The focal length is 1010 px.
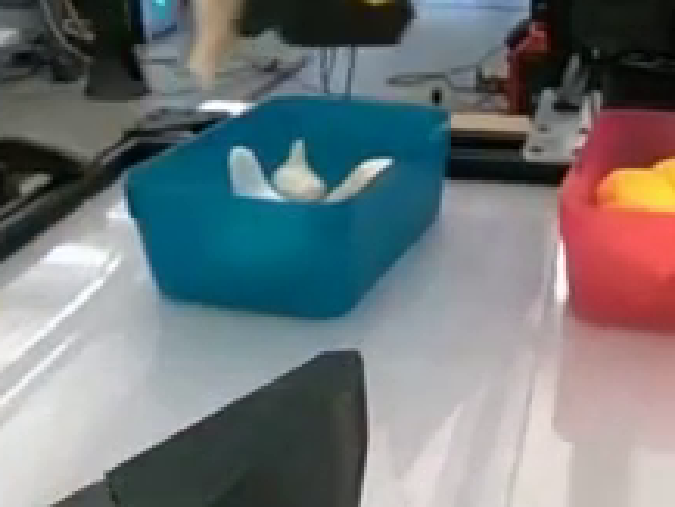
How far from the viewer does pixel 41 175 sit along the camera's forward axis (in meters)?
0.726

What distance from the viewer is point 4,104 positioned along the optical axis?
3.831 metres

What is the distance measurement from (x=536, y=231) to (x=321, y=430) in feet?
1.770

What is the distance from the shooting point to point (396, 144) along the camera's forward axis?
65.8 cm

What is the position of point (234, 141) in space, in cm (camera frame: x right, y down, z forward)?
(-5.8, -6.9, 64.5)

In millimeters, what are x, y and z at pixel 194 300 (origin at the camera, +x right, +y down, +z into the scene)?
(-70, 24, 552)

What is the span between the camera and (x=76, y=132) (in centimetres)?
352.9

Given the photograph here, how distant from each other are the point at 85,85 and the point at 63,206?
343.8cm

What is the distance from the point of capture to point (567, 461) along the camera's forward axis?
398 millimetres

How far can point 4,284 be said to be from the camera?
591mm

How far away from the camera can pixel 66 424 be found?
1.497 ft

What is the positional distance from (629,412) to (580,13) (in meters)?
0.322

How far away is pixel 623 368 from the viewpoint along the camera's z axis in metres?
0.461

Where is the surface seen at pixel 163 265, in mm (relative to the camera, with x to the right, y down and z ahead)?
(-85, 6, 551)

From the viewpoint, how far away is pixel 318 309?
52.6cm

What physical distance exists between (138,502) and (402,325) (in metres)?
0.444
